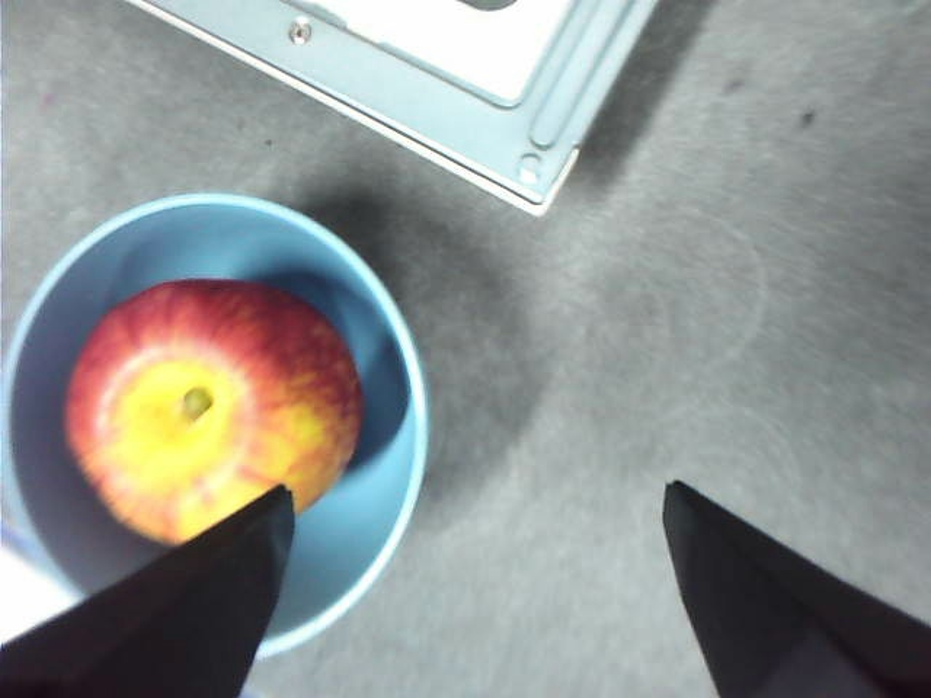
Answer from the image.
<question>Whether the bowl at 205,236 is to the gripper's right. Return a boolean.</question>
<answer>false</answer>
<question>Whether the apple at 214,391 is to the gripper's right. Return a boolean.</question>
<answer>false</answer>
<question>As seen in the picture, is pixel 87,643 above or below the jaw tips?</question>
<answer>below</answer>
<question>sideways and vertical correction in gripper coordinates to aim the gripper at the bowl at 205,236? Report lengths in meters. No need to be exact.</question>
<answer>left by 0.08 m and up by 0.03 m</answer>
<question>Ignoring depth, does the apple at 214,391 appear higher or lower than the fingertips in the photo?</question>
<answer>higher</answer>
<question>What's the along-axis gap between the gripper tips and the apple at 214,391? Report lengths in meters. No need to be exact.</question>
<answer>0.04 m</answer>
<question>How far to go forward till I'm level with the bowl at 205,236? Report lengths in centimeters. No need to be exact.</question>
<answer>8 cm</answer>
